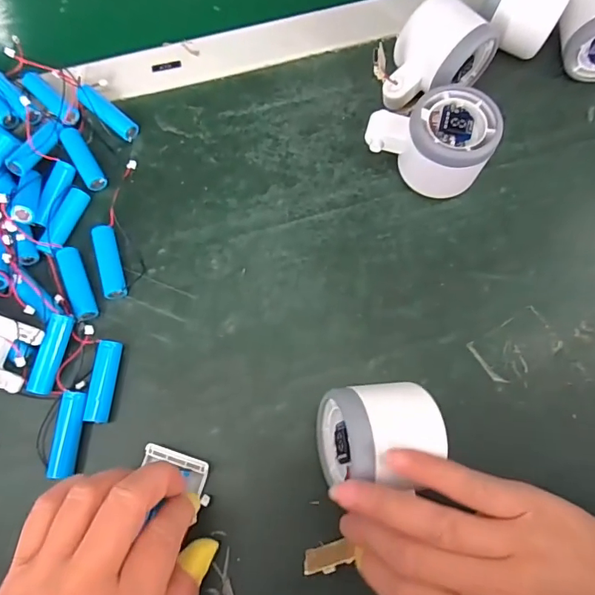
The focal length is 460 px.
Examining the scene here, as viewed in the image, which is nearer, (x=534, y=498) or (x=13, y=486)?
(x=534, y=498)

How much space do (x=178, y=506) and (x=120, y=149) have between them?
10.08 inches

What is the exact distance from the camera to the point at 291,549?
0.27 metres

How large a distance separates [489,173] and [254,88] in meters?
0.20

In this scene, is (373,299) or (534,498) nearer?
(534,498)

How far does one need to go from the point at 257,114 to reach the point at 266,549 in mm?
306

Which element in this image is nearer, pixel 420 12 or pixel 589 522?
pixel 589 522

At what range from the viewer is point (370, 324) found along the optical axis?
310 mm

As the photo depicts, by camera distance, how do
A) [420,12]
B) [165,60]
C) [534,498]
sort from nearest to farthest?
[534,498], [420,12], [165,60]

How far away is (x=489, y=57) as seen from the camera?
0.35 metres

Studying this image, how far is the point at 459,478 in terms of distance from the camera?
20.6cm

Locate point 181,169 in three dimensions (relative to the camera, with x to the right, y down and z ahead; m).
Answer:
(-0.087, -0.095, 0.346)

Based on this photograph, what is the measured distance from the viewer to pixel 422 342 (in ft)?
1.01

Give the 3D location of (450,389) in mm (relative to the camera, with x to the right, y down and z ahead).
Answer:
(99, 59, 297)

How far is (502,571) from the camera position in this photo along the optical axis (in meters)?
0.20

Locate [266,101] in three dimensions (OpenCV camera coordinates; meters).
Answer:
(-0.025, -0.155, 0.368)

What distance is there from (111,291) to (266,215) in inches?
4.68

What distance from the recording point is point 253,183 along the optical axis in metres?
0.34

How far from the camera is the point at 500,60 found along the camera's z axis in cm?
37.4

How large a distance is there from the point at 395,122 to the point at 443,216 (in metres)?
0.07

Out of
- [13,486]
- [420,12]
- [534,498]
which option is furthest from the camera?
[420,12]

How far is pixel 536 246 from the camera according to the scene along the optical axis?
0.33 meters

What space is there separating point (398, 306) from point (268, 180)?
5.24 inches
